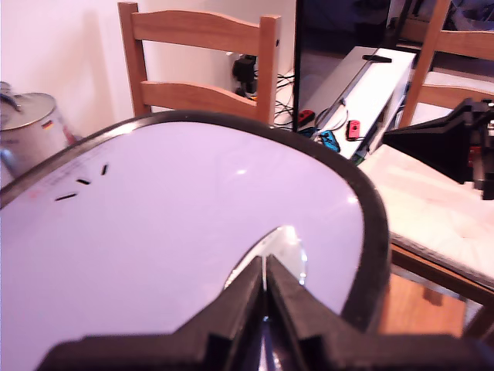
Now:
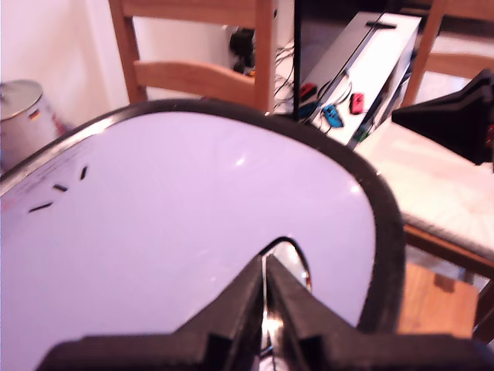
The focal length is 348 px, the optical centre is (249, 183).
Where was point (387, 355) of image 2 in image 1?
on the gripper
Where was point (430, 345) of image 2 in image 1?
on the gripper
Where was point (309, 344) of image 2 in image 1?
on the gripper
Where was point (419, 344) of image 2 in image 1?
on the gripper
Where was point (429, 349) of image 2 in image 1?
on the gripper
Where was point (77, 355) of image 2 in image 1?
on the gripper
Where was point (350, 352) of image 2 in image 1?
on the gripper
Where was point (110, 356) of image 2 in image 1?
on the gripper
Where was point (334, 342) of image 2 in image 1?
on the gripper
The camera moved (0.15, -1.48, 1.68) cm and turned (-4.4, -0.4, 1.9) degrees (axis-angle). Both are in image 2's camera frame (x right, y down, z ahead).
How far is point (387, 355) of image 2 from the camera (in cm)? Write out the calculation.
Same point in image 1: it moves with the camera, so can't triangulate
Depth by eye ≈ 5.2 cm
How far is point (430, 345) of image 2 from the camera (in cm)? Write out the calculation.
Same point in image 1: it moves with the camera, so can't triangulate
Depth by eye ≈ 5.4 cm
